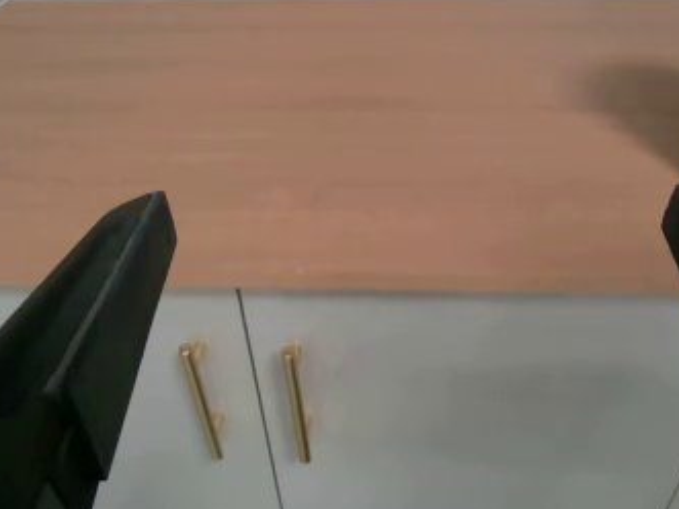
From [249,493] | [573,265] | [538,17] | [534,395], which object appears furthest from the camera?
[538,17]

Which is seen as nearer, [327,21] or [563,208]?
[563,208]

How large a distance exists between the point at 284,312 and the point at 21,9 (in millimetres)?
717

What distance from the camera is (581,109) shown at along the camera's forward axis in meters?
0.656

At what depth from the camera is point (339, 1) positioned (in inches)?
36.78

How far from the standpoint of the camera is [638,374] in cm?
53.9

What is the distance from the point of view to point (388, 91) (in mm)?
704

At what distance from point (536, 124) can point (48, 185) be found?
449mm

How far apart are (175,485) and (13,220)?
1.035ft

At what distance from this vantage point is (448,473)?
2.162 ft

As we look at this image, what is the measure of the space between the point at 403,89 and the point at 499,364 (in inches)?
12.64

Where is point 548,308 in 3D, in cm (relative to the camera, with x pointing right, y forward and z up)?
(15.4, 48.4, -4.0)

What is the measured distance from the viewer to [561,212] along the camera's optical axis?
0.522m

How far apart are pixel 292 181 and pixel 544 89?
0.308 meters

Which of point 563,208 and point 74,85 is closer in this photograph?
point 563,208

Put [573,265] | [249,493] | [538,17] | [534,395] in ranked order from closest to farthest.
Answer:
[573,265], [534,395], [249,493], [538,17]

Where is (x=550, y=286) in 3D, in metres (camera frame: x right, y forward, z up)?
(0.149, 0.463, -0.022)

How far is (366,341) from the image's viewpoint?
20.48 inches

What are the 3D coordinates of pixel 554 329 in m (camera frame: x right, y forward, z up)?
(0.165, 0.502, -0.057)

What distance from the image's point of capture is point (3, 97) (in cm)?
72.7

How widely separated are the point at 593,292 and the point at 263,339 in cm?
24.8

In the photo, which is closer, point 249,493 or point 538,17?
point 249,493

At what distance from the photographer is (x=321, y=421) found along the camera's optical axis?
602 mm
